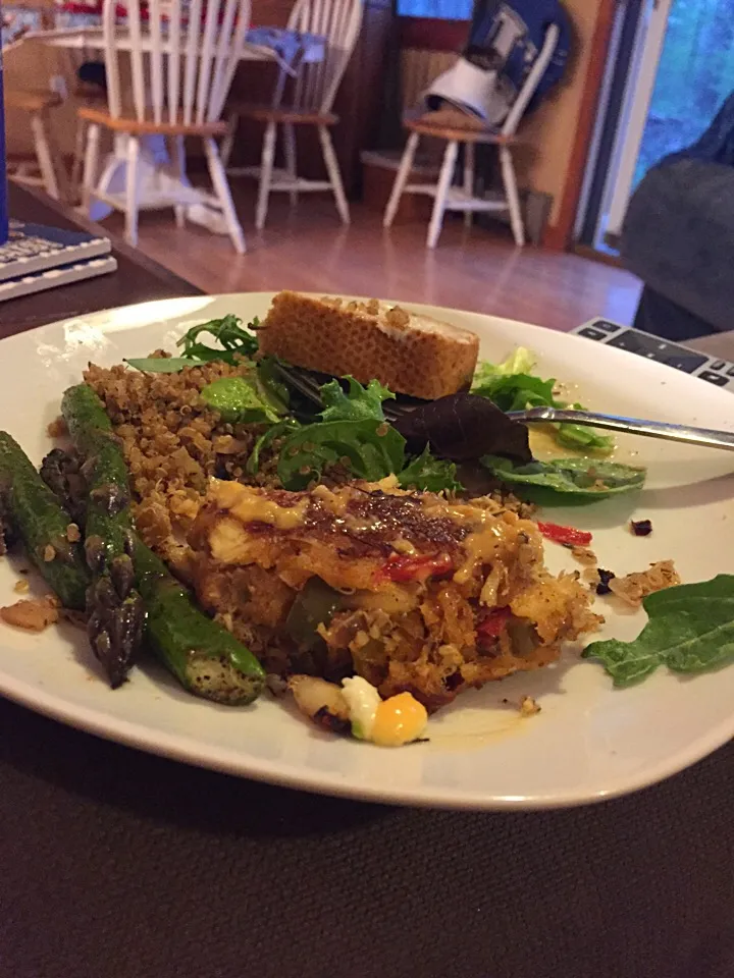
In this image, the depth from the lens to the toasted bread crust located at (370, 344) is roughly 50 cm.
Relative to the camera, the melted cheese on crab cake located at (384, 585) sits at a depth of 33 cm.
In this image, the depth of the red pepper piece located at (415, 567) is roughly 33 cm.
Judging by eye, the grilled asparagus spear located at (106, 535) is 36 cm from the camera.
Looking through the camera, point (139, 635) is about 33 cm away.
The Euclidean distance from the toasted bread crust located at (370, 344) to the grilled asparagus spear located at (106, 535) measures 18 cm.
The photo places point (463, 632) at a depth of 33 cm.
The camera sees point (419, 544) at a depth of 33 cm.
